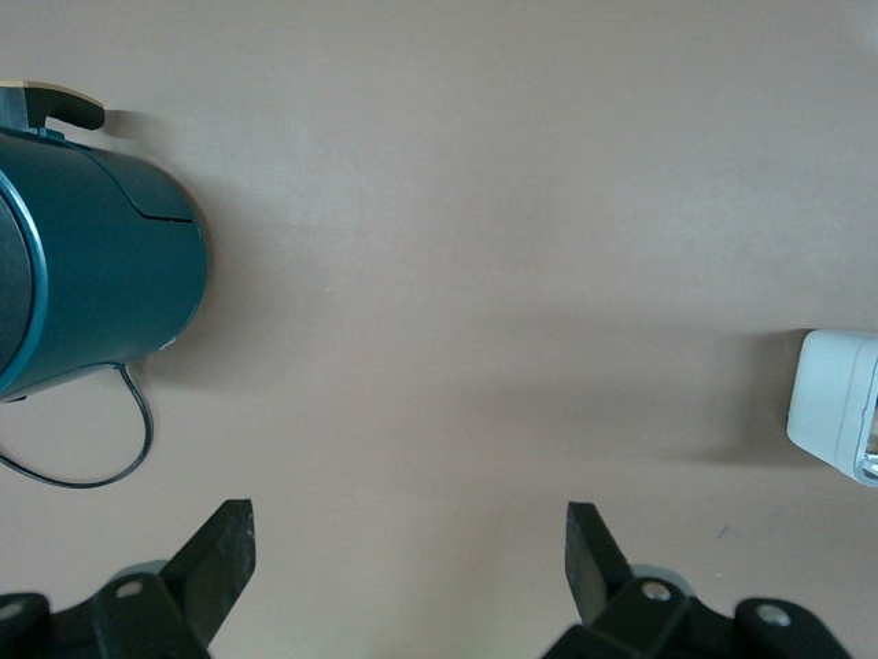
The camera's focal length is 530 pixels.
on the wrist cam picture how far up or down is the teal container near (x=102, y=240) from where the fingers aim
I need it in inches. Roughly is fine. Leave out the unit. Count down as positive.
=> -5
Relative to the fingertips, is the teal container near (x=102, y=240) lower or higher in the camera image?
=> higher
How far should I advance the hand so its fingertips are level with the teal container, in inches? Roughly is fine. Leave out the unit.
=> 11
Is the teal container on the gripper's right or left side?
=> left
